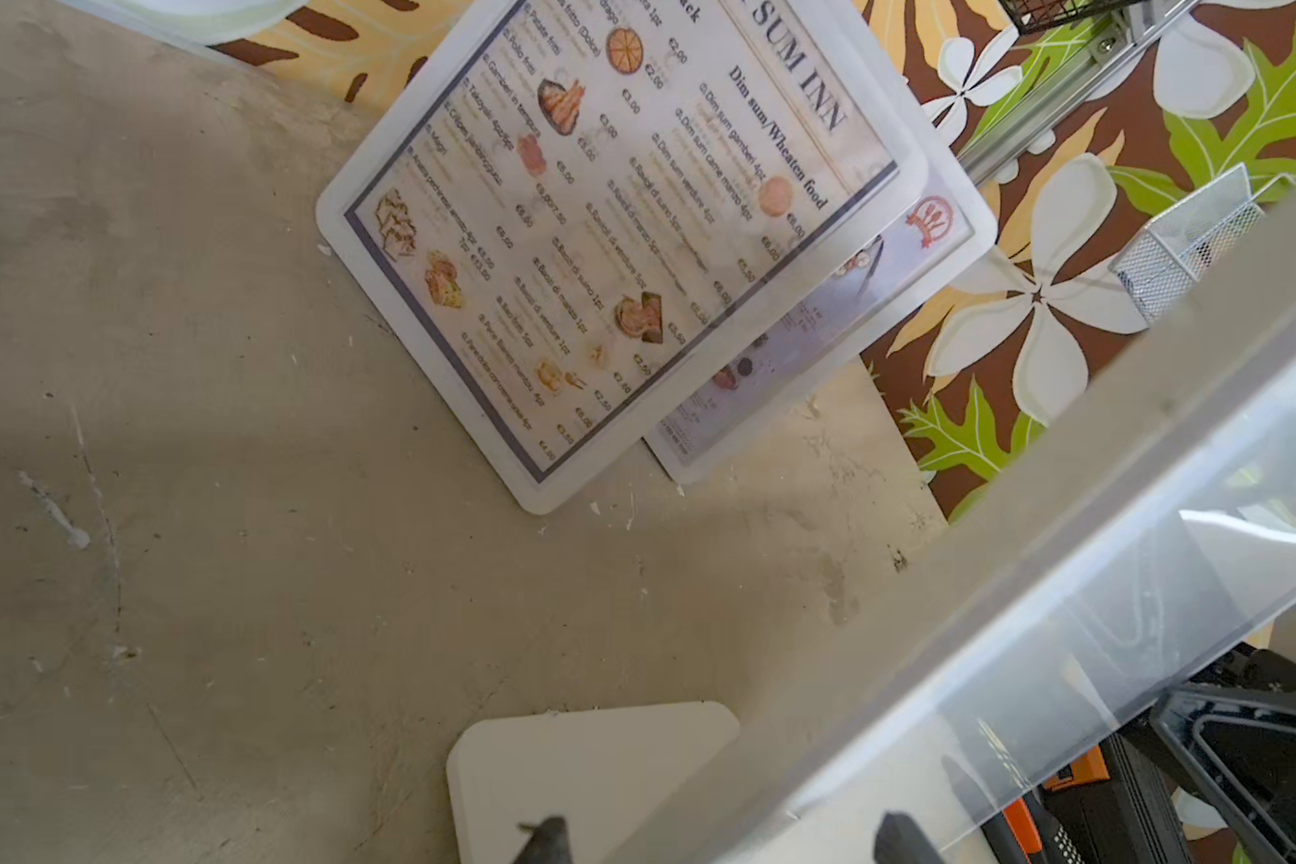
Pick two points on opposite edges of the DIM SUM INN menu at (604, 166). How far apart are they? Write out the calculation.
Physical span ~ 16.1 cm
Endpoints: (471, 8), (741, 328)
Apparent span = sqrt((741 - 471)**2 + (328 - 8)**2) = 419 px
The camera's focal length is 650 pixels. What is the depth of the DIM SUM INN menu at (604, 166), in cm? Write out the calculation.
Distance = focal length * physical span / apparent span = 650 * 16.1 / 419 = 25.0 cm
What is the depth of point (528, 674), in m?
0.27
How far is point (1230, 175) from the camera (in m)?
0.53
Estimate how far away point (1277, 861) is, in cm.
22.0
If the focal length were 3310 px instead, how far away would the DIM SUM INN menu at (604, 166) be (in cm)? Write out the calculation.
Distance = focal length * physical span / apparent span = 3310 * 16.1 / 419 = 127.2 cm
